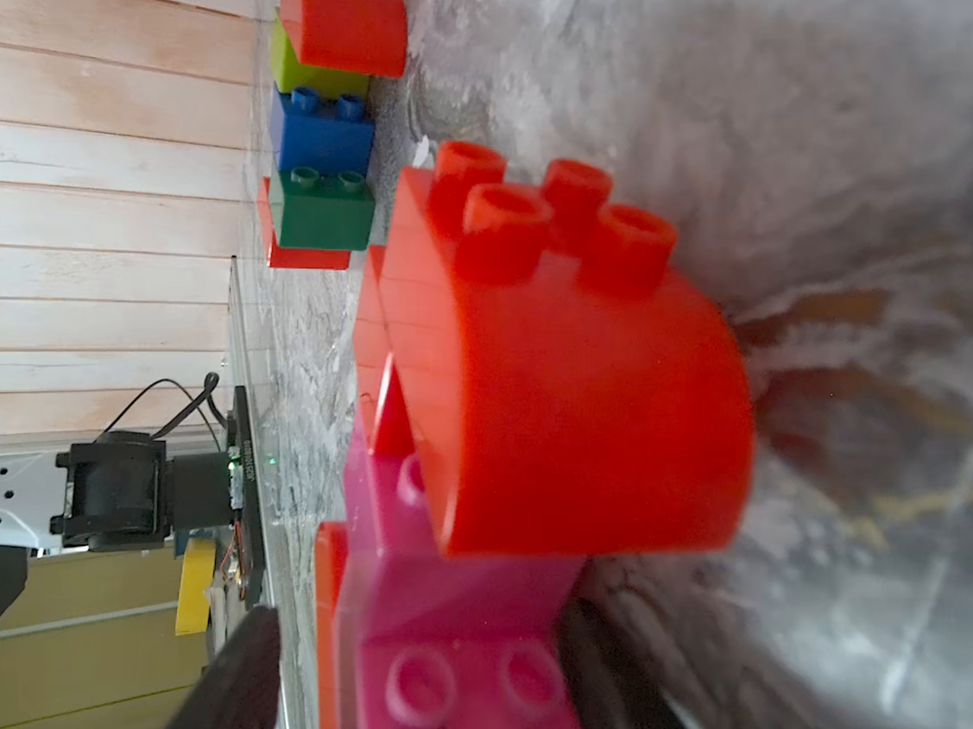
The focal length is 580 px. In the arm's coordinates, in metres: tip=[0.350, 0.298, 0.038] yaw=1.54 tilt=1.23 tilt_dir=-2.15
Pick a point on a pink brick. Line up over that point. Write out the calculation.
Pink brick: at (456, 683)
Going straight down, the gripper lands at: (554, 611)
Offset right in the picture ≈ 0.022 m (measured parallel to the ground, though from here the point appears left of the landing spot)
Offset up in the picture ≈ 0.005 m (measured parallel to the ground, though from here the point appears below the landing spot)
Picture right, in the arm's axes = (cos(yaw), sin(yaw)) = (cos(1.54), sin(1.54)) = (0.031, 1.000)
Picture up, in the arm's axes = (-sin(yaw), cos(yaw)) = (-1.000, 0.031)
Move = offset right · picture right + offset up · picture up = 0.022 · (0.031, 1.000) + 0.005 · (-1.000, 0.031) = (-0.004, 0.022) m
Target = tip + move = (0.350, 0.298) + (-0.004, 0.022) = (0.346, 0.320) m
Length of the move = √((-0.004)² + 0.022²) = 0.022 m
Lined up already (within 0.02 m)? 0.022 ≥ 0.02, so no
